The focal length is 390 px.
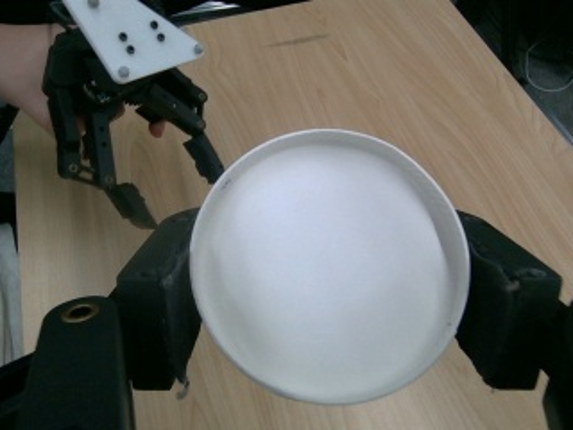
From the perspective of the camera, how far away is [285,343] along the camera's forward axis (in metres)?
0.077

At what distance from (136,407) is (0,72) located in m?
0.267

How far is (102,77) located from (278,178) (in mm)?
206

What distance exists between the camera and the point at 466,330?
8.3 centimetres

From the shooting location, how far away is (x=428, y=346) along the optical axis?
75 millimetres

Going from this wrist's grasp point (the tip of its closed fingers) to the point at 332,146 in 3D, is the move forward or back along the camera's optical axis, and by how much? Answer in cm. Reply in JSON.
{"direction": "back", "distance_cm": 2.7}

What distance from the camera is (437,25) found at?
536mm

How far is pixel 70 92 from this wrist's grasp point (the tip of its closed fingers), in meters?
0.209

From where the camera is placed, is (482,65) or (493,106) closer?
(493,106)

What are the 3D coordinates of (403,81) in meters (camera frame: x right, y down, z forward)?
(0.147, -0.167, 0.484)

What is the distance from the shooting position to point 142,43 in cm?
21.8

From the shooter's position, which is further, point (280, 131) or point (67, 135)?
point (280, 131)

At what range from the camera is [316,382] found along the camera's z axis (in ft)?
0.243

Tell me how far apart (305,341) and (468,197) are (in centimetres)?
38.6

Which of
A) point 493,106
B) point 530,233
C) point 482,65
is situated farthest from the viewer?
point 482,65

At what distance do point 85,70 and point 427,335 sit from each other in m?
0.247

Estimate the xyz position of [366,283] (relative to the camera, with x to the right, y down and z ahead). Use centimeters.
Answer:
(1.6, 1.4, 8.0)

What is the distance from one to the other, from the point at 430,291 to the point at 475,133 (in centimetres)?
43.2

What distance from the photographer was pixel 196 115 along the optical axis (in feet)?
0.984

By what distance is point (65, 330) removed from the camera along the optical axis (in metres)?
0.063

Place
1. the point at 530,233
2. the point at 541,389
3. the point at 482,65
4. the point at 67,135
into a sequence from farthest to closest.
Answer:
1. the point at 482,65
2. the point at 530,233
3. the point at 541,389
4. the point at 67,135

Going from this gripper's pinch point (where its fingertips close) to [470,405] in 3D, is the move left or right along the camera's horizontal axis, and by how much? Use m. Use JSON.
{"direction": "right", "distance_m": 0.143}

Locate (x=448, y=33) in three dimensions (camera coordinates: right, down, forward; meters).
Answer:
(0.222, -0.249, 0.529)

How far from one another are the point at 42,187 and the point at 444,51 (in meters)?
0.511

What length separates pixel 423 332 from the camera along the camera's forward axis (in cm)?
7.6

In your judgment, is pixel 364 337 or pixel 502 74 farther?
pixel 502 74

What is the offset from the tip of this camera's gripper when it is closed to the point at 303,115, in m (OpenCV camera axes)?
(0.011, -0.122, 0.341)
